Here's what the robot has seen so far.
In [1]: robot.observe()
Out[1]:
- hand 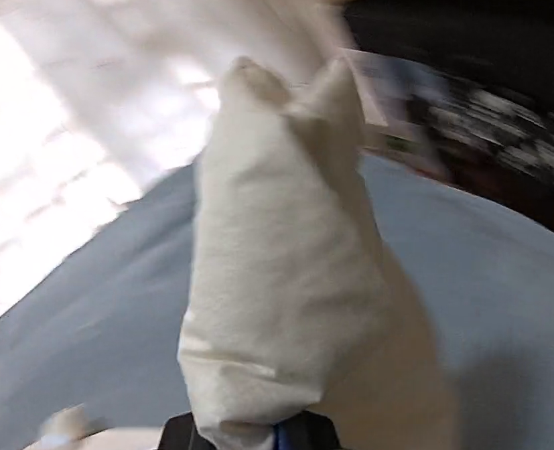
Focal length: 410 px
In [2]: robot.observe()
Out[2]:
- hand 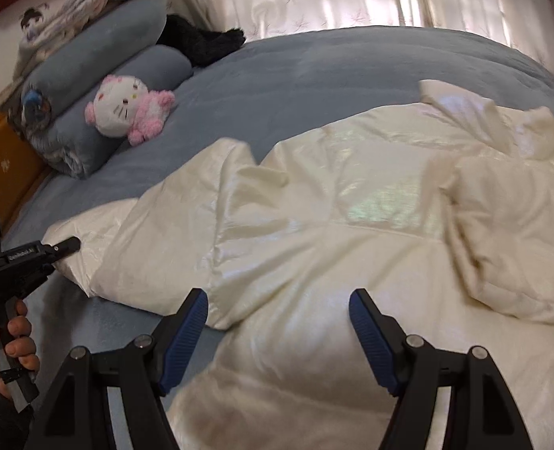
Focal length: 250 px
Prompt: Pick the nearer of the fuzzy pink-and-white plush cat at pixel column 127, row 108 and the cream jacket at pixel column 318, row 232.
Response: the cream jacket

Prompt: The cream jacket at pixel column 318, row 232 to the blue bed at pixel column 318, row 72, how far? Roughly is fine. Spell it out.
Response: forty-three centimetres

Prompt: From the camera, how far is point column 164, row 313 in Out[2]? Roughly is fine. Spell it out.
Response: sixteen centimetres

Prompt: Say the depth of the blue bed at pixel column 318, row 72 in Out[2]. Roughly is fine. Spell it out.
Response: forty-four centimetres

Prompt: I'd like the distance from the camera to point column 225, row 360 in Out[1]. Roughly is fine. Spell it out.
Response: nine centimetres

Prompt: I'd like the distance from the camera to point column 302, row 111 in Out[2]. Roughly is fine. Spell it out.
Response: thirty-six centimetres

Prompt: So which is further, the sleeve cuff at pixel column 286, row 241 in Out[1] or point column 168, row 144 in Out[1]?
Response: point column 168, row 144 in Out[1]

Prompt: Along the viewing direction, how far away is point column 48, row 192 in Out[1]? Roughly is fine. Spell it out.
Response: one hundred seventeen centimetres

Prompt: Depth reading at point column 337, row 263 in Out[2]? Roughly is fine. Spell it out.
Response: fifteen centimetres

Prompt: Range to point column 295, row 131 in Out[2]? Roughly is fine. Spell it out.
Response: thirty-three centimetres

